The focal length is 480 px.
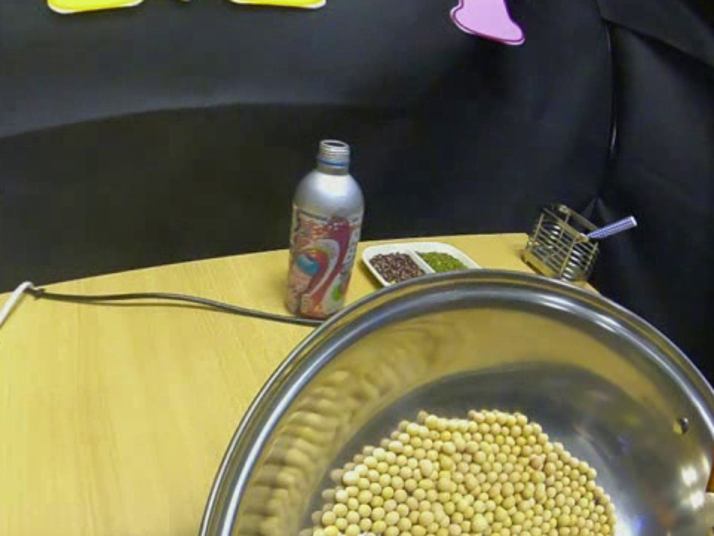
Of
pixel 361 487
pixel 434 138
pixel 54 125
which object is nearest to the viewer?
pixel 361 487

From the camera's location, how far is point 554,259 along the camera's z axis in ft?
1.922

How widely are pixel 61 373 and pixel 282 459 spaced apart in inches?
11.15

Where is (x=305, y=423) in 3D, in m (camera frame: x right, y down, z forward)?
(-0.018, 0.065, 0.168)

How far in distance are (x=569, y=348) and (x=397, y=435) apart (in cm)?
10.4

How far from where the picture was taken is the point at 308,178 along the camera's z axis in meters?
0.398

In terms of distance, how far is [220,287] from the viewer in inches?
18.99

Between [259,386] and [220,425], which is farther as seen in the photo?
[259,386]

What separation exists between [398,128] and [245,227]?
0.287m

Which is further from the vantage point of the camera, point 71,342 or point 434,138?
point 434,138

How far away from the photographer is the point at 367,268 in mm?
551

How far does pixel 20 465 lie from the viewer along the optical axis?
0.242 metres

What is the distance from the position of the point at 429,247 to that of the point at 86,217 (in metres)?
0.420

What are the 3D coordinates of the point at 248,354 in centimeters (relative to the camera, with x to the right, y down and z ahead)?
(-9.4, 8.6, 40.1)

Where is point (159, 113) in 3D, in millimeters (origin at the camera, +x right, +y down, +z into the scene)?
(-204, -214, 496)

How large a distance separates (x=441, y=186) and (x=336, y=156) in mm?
430

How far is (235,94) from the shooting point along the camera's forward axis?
0.535 meters

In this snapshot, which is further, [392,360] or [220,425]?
[220,425]

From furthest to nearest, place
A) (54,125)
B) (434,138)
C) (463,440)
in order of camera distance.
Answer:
1. (434,138)
2. (54,125)
3. (463,440)

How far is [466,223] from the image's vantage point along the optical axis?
0.836 meters

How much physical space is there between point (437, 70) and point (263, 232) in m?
0.399

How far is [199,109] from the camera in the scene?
0.519 metres

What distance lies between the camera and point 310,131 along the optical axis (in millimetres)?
613
